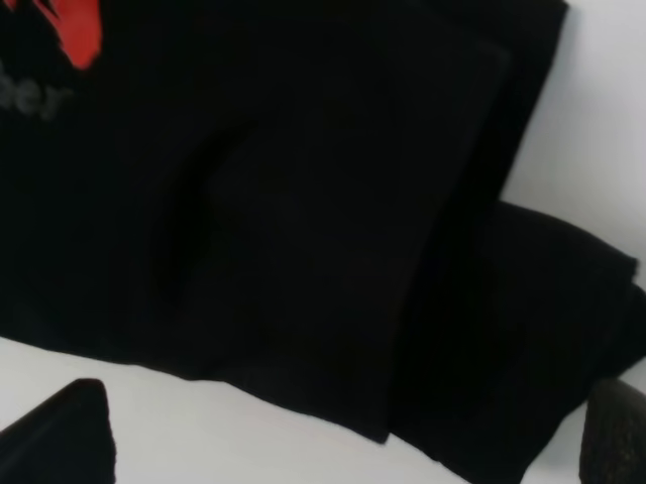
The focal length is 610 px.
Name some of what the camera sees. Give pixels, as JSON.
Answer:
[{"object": "layered cloth", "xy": [302, 222]}]

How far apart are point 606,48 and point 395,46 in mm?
67

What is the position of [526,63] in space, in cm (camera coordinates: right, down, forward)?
(6.4, -5.7, 19.2)

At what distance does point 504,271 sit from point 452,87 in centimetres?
5.8

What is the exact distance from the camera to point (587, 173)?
0.20m

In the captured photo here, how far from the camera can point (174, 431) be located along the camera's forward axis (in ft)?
0.70

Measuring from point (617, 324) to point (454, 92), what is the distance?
8.6 cm

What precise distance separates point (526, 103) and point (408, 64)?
42mm

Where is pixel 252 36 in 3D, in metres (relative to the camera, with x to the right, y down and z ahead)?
(-0.021, -0.064, 0.188)

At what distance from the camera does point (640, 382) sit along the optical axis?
197mm

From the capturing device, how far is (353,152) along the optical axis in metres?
0.18

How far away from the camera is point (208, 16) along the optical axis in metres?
0.19

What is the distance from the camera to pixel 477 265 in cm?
18.8

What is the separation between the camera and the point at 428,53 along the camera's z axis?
0.18m

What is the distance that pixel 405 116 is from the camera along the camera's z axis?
0.600 feet
